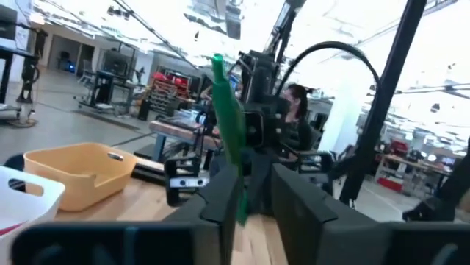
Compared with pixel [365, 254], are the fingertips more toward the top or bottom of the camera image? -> Top.
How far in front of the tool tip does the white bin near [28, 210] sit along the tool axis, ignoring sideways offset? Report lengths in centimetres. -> 20.9 centimetres.
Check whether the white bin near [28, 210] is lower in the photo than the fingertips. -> Yes.
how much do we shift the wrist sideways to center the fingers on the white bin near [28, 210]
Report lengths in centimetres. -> Left by 33.8 centimetres.
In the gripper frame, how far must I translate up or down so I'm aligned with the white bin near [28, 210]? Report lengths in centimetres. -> Down by 18.2 centimetres.
